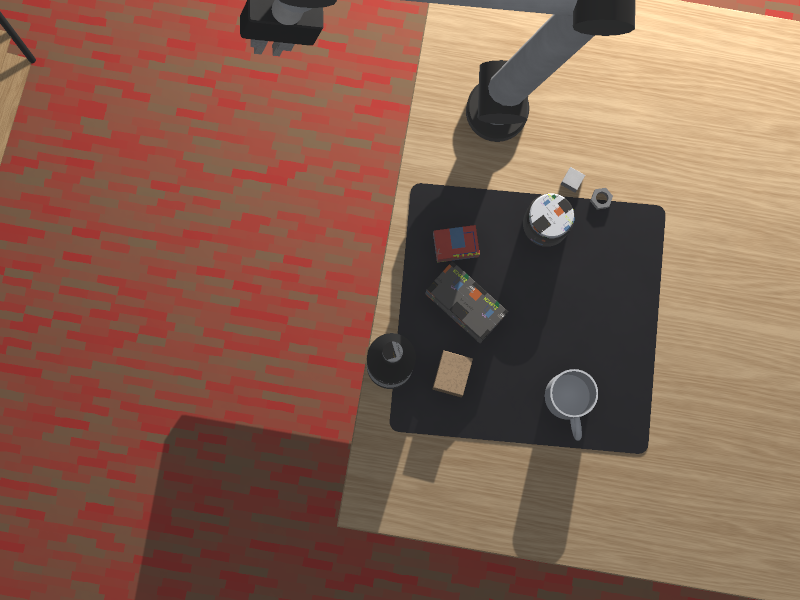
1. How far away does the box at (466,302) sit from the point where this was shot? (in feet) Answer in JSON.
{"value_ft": 10}
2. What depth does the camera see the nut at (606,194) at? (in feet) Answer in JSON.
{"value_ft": 10}
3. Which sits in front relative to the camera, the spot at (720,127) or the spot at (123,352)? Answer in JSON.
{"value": "spot at (720,127)"}
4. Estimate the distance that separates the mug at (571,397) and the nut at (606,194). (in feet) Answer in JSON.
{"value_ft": 1}
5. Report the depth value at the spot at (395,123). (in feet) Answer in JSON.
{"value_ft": 12}
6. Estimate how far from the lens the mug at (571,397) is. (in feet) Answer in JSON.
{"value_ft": 10}
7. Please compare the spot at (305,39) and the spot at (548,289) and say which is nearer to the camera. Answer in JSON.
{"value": "spot at (305,39)"}
